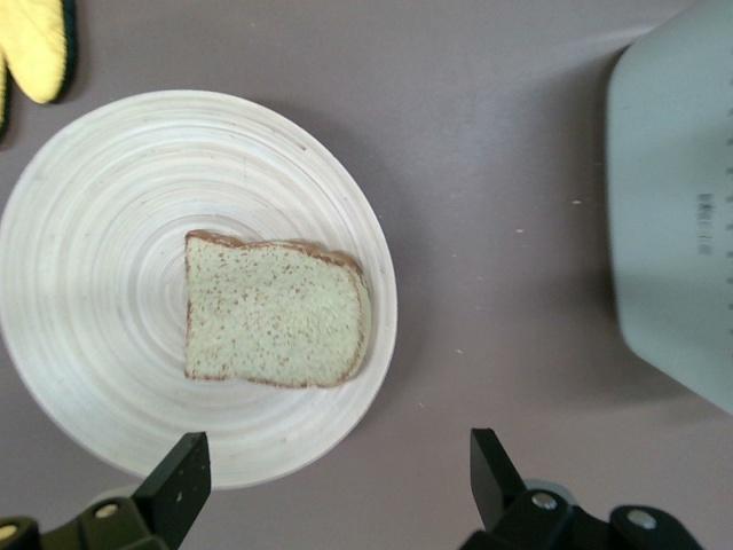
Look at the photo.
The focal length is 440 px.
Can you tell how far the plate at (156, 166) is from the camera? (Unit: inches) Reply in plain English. The plate at (156, 166) lies at roughly 12.9 inches from the camera.
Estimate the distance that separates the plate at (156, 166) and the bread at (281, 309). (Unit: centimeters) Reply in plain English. distance from the plate at (156, 166) to the bread at (281, 309) is roughly 14.2 centimeters
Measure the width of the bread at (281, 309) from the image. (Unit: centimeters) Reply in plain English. To fit around the bread at (281, 309), the fingers should spread 14.3 centimeters.
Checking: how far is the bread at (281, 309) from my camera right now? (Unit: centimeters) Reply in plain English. The distance between the lens and the bread at (281, 309) is 33.2 centimeters.
